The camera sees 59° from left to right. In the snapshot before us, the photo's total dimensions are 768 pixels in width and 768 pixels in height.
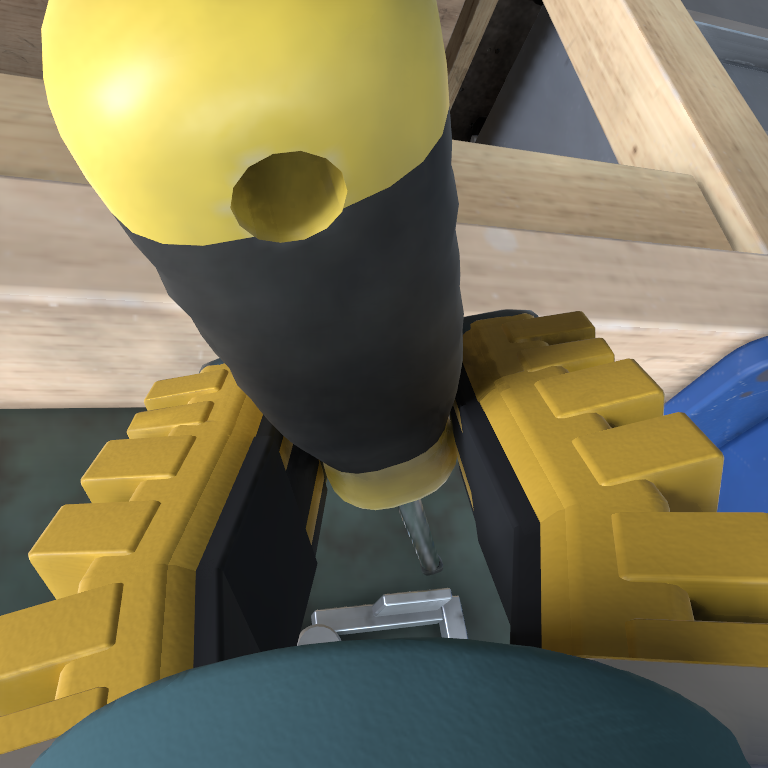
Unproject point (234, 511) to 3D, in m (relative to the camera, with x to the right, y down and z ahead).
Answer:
(-0.019, 0.017, 0.088)

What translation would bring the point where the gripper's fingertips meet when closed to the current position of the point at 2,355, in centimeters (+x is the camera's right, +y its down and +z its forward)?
(-12.2, -1.9, 9.9)

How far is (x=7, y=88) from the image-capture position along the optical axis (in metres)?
0.309

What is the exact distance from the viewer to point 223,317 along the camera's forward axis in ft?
0.210

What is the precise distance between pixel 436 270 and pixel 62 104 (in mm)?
36

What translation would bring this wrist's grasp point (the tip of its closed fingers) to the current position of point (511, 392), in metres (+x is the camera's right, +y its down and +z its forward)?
(0.018, -0.009, -0.024)

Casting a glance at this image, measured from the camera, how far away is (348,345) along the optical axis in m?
0.071

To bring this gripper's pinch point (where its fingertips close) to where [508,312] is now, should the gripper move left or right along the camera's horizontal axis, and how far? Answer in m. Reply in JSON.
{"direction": "right", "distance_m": 0.022}

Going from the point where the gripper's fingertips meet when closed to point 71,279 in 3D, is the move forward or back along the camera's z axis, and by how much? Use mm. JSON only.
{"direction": "forward", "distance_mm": 84}

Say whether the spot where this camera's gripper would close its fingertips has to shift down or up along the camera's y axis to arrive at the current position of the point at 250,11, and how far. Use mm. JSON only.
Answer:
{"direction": "up", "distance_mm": 34}

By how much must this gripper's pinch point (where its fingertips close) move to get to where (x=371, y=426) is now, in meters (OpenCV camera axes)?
(-0.001, -0.004, -0.028)

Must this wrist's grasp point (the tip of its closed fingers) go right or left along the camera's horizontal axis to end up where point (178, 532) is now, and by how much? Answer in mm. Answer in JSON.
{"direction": "left", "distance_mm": 25}

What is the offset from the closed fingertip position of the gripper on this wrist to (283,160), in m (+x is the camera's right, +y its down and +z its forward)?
(-0.008, -0.030, -0.058)

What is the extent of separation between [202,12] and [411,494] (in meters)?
0.094

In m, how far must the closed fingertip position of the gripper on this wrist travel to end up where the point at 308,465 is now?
0.014

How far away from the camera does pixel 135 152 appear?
0.047m

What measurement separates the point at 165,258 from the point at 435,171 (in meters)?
0.024

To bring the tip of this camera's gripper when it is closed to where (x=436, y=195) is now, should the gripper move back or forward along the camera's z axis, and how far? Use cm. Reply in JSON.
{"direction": "back", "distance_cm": 5.7}

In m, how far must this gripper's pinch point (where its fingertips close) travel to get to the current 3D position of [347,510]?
0.144

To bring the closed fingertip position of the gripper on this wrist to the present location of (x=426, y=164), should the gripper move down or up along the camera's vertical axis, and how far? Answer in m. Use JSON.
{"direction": "up", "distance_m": 0.028}
